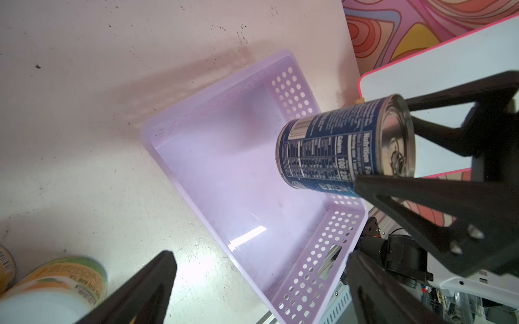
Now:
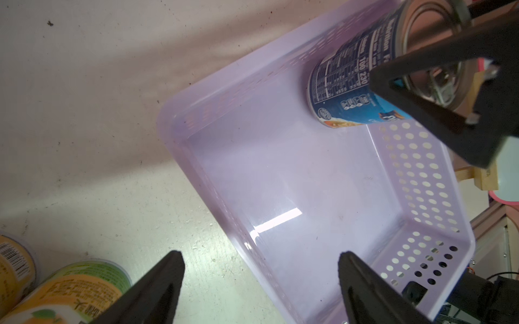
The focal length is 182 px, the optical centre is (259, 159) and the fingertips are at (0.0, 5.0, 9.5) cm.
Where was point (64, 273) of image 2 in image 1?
[48, 264]
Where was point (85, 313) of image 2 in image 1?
[78, 281]
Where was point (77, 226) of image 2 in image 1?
[57, 227]
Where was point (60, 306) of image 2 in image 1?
[58, 276]
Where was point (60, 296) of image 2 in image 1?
[54, 272]
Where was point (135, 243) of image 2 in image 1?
[110, 238]
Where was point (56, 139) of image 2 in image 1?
[41, 154]
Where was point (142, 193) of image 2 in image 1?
[117, 196]
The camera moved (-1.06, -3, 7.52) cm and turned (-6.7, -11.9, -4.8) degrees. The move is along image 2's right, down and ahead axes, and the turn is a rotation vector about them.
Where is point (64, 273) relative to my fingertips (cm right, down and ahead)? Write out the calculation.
Match in image 1: (48, 264)
Lens distortion: small
Corrected for the turn = (48, 264) rotated by (6.7, 11.9, 4.8) degrees = (122, 209)
Shift in y = 209 − 273 = -64 px
Pixels from centre = 209 − 159 = 50 px
Depth = (focal length × move down − pixels from centre × move ahead) ÷ shift = (182 × (-3) − 50 × 7.52) ÷ (-64) = (-546 − 376) ÷ (-64) = -922 ÷ (-64) = 14.4 cm
Right of the camera ≈ -15.5 cm
Down from the camera ≈ 8.5 cm
From the fingertips = (right, down, depth) − fingertips = (-15.5, 8.5, 14.4) − (0.0, 5.0, 9.5) = (-15.5, 3.5, 4.9) cm
Between the fingers? no
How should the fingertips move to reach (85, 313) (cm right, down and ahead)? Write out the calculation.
Match in image 1: (78, 281)
Lens distortion: small
Corrected for the turn = (78, 281) rotated by (6.7, 11.9, 4.8) degrees = (142, 226)
Shift in y = 226 − 313 = -87 px
Pixels from centre = 226 − 159 = 67 px
Depth = (focal length × move down − pixels from centre × move ahead) ÷ shift = (182 × (-3) − 67 × 7.52) ÷ (-87) = (-546 − 503.84) ÷ (-87) = -1049.84 ÷ (-87) = 12.1 cm
Right of the camera ≈ -11.6 cm
Down from the camera ≈ 9.7 cm
From the fingertips = (right, down, depth) − fingertips = (-11.6, 9.7, 12.1) − (0.0, 5.0, 9.5) = (-11.6, 4.7, 2.6) cm
Between the fingers? no
